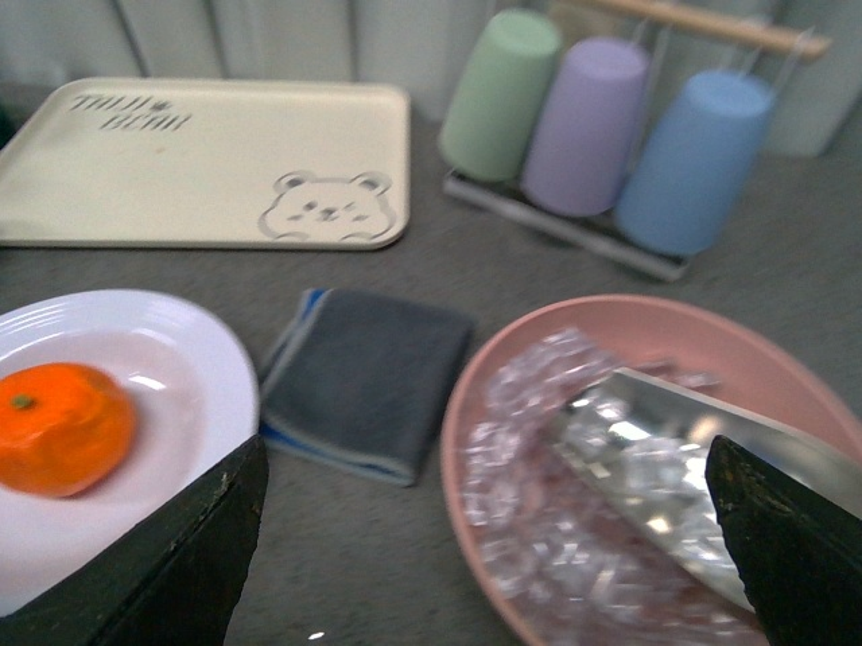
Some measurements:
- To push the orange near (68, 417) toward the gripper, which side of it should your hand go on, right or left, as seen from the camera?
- left
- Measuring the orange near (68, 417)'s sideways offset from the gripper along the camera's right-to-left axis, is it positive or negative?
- positive
